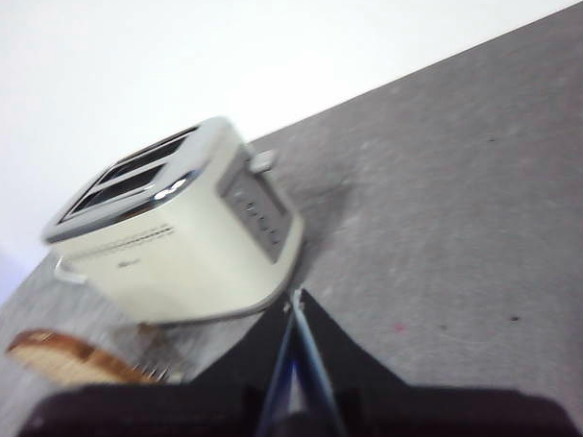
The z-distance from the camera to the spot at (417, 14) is 68 centimetres.
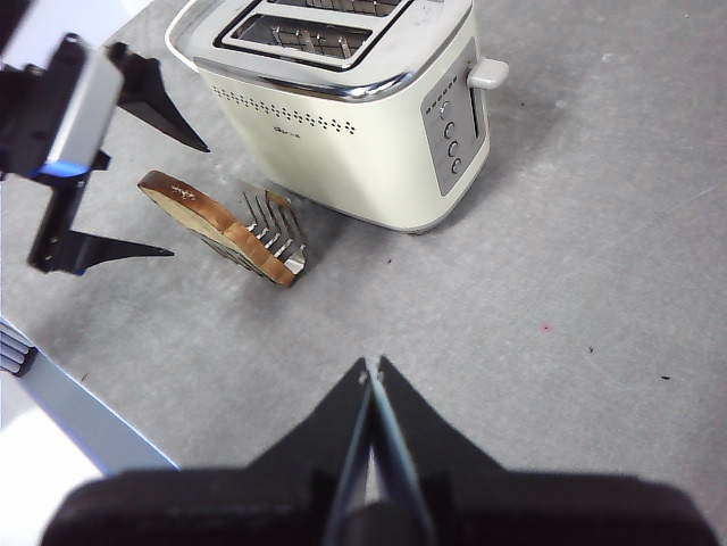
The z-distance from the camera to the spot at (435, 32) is 37 centimetres.
